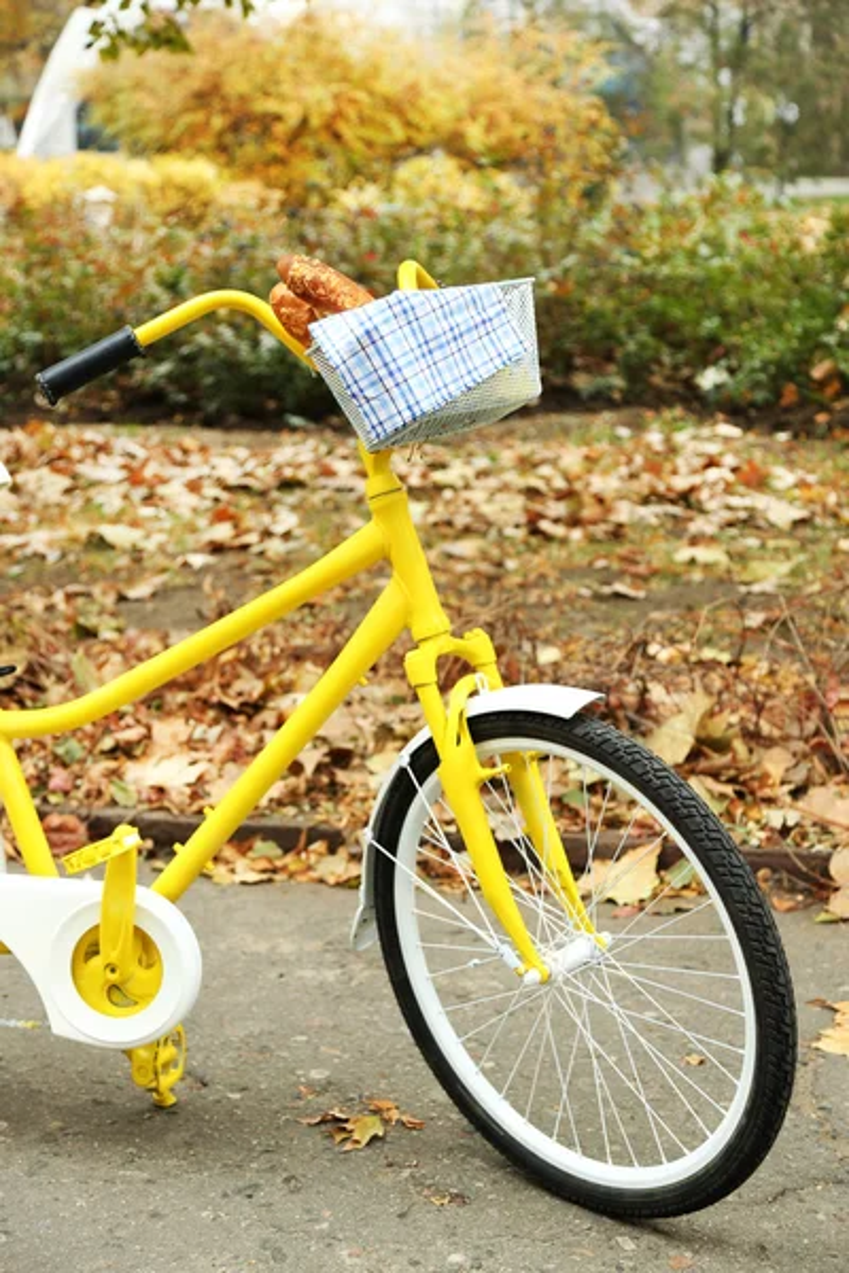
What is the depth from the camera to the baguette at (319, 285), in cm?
228.7
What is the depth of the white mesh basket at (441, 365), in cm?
228.5
